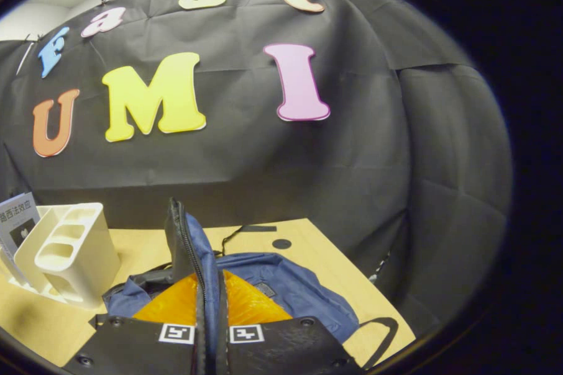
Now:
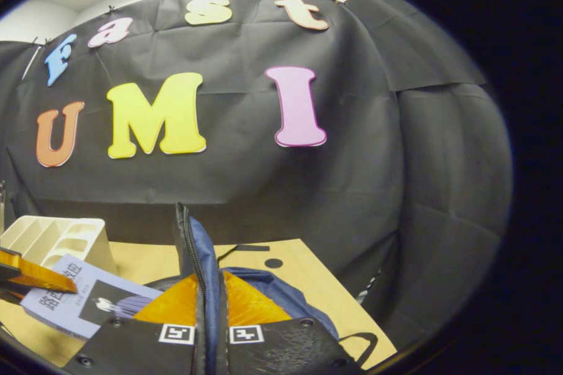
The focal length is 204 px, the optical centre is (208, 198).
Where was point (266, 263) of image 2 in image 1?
[274, 244]
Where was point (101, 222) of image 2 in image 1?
[99, 206]
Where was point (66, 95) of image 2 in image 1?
[61, 85]
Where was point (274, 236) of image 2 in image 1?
[281, 216]
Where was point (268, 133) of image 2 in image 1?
[269, 107]
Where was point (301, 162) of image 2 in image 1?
[304, 137]
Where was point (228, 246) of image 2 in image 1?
[233, 228]
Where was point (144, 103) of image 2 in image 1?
[140, 85]
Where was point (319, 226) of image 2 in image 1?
[327, 204]
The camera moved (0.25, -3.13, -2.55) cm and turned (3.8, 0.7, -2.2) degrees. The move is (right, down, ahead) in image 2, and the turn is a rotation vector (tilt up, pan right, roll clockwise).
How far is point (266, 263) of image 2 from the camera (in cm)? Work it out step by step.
Match in image 1: (274, 244)
Lens distortion: too large to triangulate
Depth ≈ 57.4 cm
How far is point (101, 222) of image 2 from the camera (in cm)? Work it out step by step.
Match in image 1: (99, 206)
Lens distortion: too large to triangulate
Depth ≈ 44.9 cm
